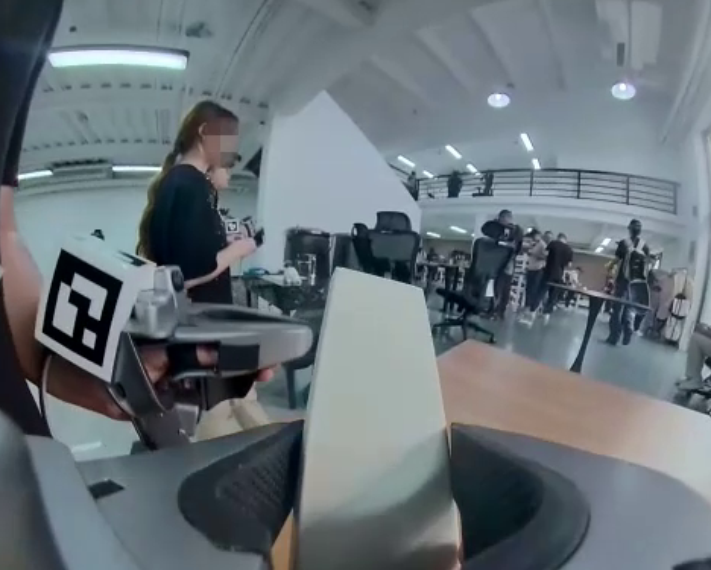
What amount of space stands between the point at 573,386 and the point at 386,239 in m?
1.677

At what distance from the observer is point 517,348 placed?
194.1 cm

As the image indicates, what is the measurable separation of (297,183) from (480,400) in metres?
3.078

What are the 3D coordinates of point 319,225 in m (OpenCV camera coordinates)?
(-0.515, -0.853, 3.300)

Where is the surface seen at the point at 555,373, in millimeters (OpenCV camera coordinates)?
(663, 277, 562)

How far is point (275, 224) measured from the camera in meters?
2.758

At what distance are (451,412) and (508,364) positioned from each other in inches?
14.80

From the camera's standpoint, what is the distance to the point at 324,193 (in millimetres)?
3265

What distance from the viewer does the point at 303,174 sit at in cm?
291.4

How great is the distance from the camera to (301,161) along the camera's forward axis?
285.9 centimetres

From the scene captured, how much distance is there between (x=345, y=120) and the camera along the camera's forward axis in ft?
11.012

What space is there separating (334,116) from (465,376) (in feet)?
12.750

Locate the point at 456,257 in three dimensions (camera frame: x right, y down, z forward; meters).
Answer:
(1.502, -0.437, 3.255)

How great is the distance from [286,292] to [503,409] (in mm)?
1207

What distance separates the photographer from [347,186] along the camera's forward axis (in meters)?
3.579

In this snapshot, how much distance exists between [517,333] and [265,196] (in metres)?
3.456

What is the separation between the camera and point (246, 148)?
11.030ft

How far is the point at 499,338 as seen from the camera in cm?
225.2
